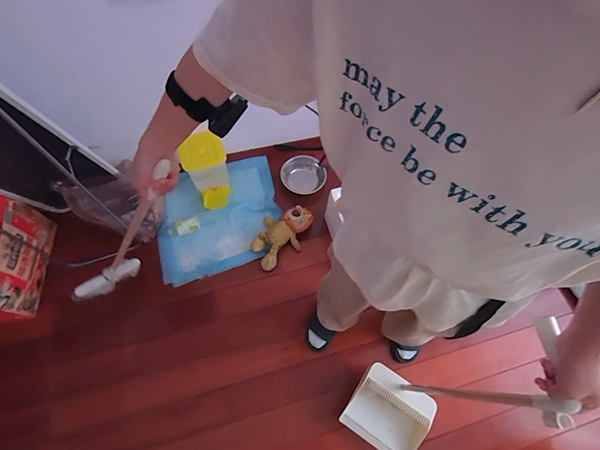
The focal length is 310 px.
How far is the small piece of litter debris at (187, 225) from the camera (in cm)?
137.5
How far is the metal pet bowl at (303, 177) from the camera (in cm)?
148.6
